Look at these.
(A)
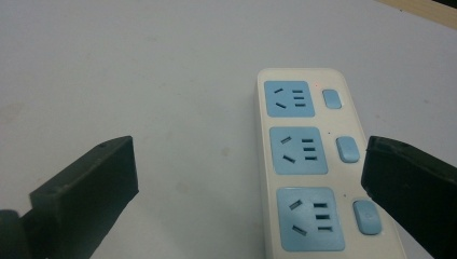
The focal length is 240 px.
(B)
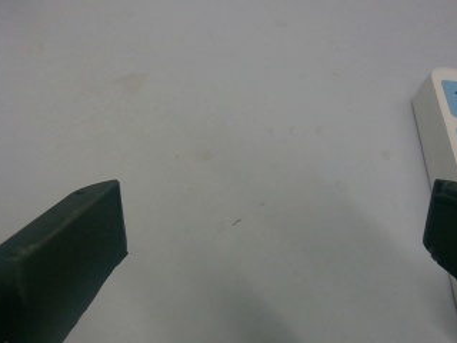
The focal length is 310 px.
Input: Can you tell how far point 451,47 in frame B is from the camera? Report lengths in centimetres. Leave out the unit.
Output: 26.3
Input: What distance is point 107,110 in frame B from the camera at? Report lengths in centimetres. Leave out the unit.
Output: 22.3
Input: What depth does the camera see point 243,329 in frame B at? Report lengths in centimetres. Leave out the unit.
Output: 15.1
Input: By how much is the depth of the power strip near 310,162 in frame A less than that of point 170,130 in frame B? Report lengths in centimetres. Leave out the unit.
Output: 6.7
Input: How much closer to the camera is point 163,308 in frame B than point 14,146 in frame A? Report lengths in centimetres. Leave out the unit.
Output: 2.9
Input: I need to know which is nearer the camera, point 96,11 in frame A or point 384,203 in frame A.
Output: point 384,203 in frame A
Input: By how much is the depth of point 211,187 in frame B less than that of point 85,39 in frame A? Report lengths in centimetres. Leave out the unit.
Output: 6.0
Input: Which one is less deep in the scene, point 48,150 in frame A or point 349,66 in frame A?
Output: point 48,150 in frame A
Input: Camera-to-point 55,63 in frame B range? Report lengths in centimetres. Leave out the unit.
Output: 24.9
